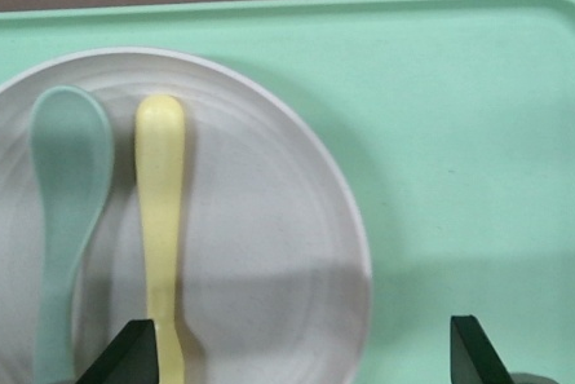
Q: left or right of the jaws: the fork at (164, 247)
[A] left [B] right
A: A
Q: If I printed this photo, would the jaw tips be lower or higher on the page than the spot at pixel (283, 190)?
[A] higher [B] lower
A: B
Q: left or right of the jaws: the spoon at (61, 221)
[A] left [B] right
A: A
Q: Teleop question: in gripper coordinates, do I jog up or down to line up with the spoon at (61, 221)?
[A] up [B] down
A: A
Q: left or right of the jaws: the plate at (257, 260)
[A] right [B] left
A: B
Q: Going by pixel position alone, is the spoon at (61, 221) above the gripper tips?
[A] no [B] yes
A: B
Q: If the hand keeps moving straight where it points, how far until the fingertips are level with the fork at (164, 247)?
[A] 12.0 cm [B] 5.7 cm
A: B
